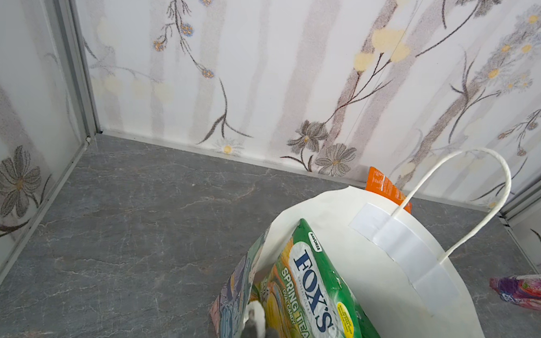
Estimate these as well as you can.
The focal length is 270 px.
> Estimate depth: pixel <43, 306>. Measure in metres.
Around 0.348 metres
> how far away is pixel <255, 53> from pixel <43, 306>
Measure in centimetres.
Around 51.5 centimetres
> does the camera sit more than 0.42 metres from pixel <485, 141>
Yep
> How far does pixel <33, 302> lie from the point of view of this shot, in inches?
Around 13.7 inches
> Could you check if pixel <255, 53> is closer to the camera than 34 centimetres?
Nope
